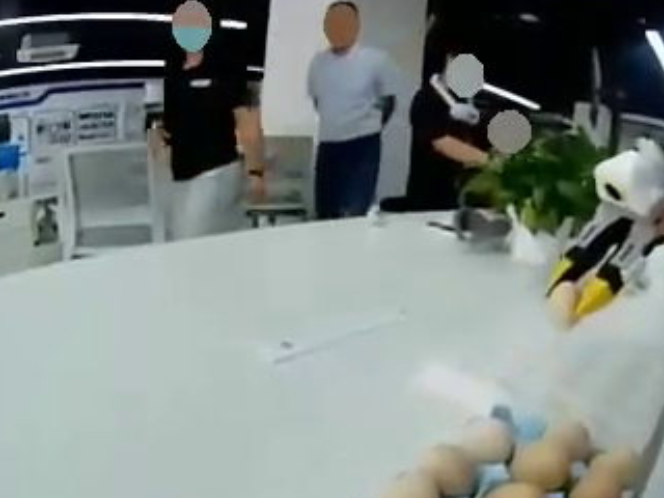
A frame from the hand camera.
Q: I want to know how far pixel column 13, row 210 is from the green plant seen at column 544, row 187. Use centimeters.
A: 243.0 cm.
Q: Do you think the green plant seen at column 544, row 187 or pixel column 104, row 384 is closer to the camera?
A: Pixel column 104, row 384.
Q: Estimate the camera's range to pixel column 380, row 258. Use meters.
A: 0.922 m.
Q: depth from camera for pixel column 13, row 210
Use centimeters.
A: 193.2 cm.
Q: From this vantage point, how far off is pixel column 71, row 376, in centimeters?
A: 41.2 cm.
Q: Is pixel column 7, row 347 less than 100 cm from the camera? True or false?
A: True.
